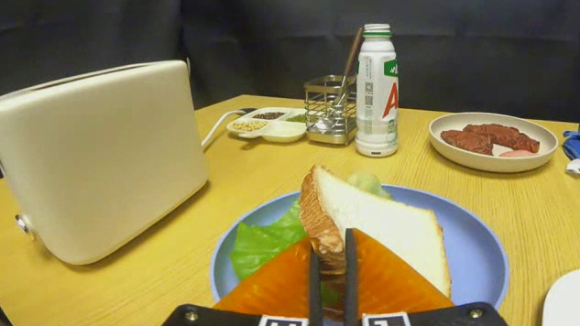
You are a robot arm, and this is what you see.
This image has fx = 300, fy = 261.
The blue plate at pixel (x=478, y=255) and the greens at pixel (x=263, y=244): distance in mm? Leave out the unit.
166
the depth at the greens at pixel (x=263, y=244) in mm? Leave out the unit.
220
For pixel (x=288, y=146) and the blue plate at pixel (x=478, y=255), whose distance to the camera is larger?
pixel (x=288, y=146)
what's the real distance pixel (x=288, y=146) to pixel (x=130, y=11)
Report lengths in mm. Leave out the unit.
778
Camera distance of pixel (x=446, y=200) in mm? Leave out the unit.
238
What's the z-distance of pixel (x=101, y=16) from the camera in mm? Leave out the unit.
678
Compute the depth difference, pixel (x=320, y=104) minus pixel (x=168, y=66). Report lengths in mm. Leave out the unit.
228
